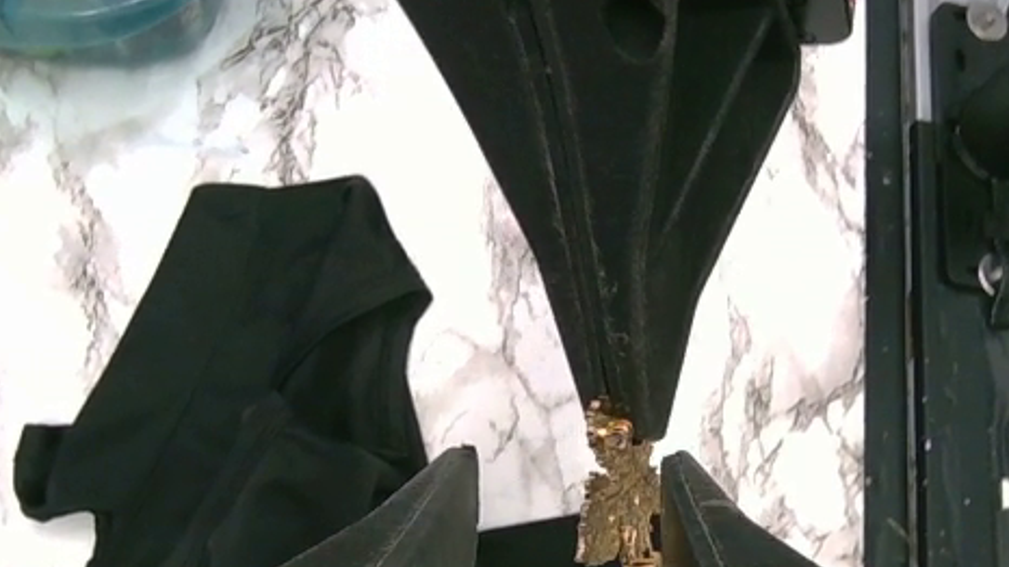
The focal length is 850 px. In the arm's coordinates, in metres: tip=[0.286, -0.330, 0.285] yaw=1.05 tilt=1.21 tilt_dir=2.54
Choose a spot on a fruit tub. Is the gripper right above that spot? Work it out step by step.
Fruit tub: at (152, 16)
Where the gripper would land: (566, 469)
Error right in the image ≈ -0.150 m
Error up in the image ≈ 0.222 m
Image right, in the arm's axes = (cos(yaw), sin(yaw)) = (cos(1.05), sin(1.05)) = (0.498, 0.867)
Image up, in the arm's axes = (-sin(yaw), cos(yaw)) = (-0.867, 0.498)
Move = error right × image right + error up × image up = -0.150 × (0.498, 0.867) + 0.222 × (-0.867, 0.498) = (-0.267, -0.019) m
Goal = tip + move = (0.286, -0.330) + (-0.267, -0.019) = (0.019, -0.349) m
Length of the move = √((-0.267)² + (-0.019)²) = 0.268 m
Lined up (within 0.02 m)? 0.268 ≥ 0.02, so no
